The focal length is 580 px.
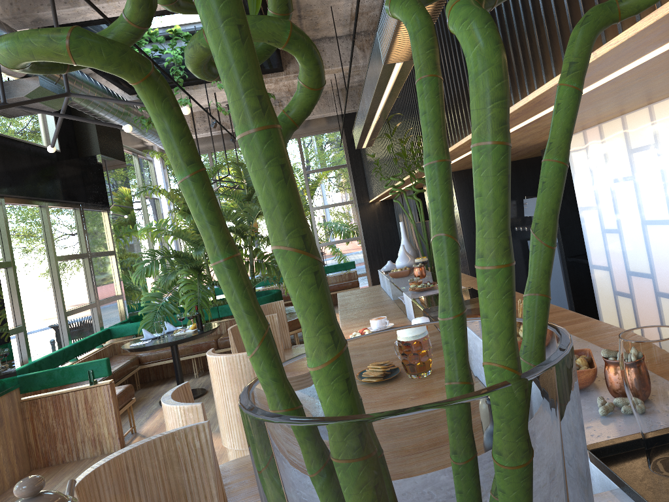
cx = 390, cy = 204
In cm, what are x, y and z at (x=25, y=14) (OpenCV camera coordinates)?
(-320, -167, 510)

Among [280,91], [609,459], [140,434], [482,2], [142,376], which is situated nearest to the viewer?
[482,2]

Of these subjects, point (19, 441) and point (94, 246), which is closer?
point (19, 441)

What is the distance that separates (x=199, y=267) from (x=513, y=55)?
7171 mm

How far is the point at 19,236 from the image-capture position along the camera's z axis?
258 inches

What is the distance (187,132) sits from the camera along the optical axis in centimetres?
38

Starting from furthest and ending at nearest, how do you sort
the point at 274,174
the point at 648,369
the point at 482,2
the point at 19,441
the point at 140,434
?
the point at 140,434 > the point at 19,441 > the point at 648,369 > the point at 482,2 > the point at 274,174

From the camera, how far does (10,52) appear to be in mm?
335

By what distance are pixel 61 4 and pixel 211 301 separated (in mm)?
4870

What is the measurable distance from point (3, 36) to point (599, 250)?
4.51 m

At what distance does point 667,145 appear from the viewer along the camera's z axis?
3337 millimetres

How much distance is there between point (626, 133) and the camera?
148 inches

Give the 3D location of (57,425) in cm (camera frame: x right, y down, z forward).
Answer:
(-300, 200, 524)

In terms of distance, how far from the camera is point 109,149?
28.3 ft

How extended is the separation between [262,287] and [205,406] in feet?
20.9

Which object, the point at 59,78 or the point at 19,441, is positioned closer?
the point at 19,441

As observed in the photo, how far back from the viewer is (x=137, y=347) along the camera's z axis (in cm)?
634

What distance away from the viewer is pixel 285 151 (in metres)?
0.27

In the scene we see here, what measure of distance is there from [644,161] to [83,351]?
22.2 feet

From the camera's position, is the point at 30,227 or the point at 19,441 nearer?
the point at 19,441

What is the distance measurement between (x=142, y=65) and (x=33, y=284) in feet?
24.7

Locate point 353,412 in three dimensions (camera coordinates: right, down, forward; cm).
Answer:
(-2, 10, 28)

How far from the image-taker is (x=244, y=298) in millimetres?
364
